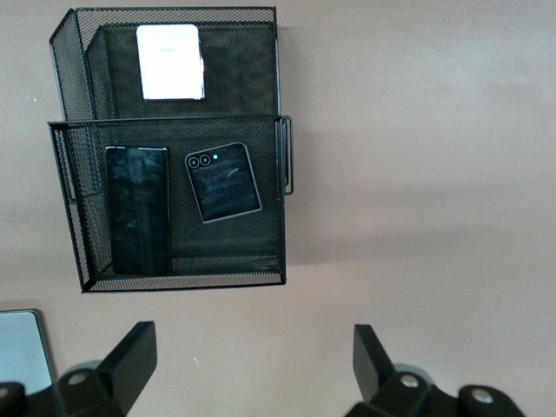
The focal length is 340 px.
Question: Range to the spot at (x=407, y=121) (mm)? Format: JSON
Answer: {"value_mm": 518}

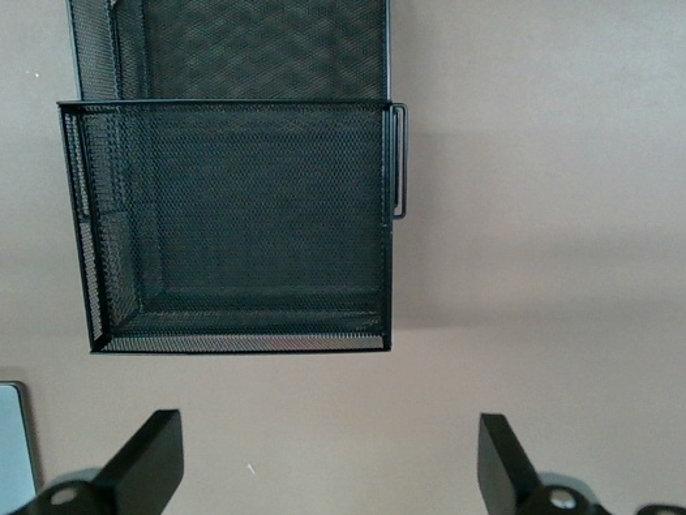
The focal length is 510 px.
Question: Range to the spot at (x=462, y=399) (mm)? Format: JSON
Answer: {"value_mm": 590}

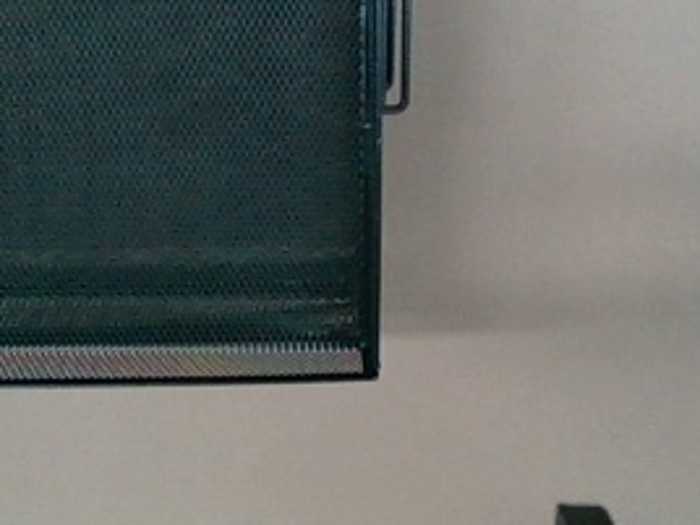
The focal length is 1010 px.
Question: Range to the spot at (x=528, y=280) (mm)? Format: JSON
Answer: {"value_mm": 570}

